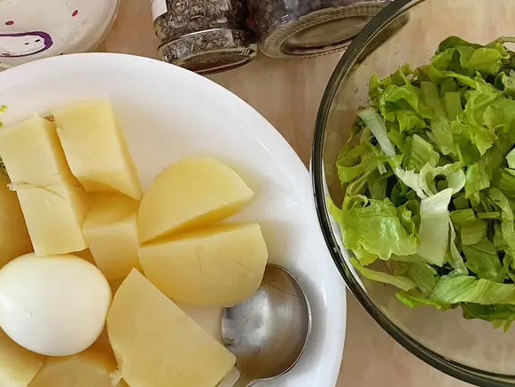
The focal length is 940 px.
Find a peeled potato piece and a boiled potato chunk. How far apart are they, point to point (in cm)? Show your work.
Peeled potato piece: at (43, 185), depth ≈ 38.7 cm
Boiled potato chunk: at (163, 346), depth ≈ 37.8 cm
Offset in the image plane ≈ 8.1 cm
Depth offset = 38.7 - 37.8 = 0.9 cm
Distance = √(offset in the image plane² + depth offset²) = √(8.1² + 0.9²) = 8.1 cm
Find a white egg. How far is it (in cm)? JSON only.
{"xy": [50, 303], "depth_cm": 37.1}
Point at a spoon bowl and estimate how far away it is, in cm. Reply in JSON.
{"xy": [269, 327], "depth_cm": 38.4}
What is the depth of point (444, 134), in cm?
36.2
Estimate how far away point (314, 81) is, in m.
0.420
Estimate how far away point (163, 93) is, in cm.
39.7
